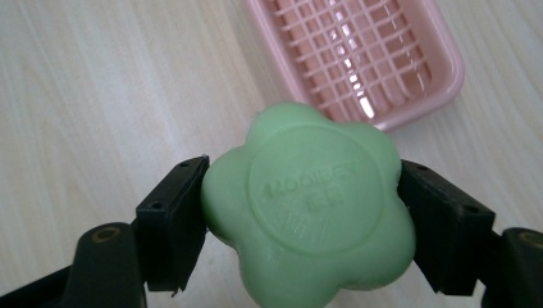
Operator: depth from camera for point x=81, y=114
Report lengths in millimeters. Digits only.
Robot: 176
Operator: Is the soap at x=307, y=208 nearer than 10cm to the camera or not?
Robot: Yes.
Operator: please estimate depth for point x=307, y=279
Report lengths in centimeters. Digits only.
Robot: 6.4
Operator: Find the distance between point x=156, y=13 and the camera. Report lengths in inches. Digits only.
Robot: 7.0
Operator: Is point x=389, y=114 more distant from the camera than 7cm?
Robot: Yes.
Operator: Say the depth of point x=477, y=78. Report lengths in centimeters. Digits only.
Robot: 16.5
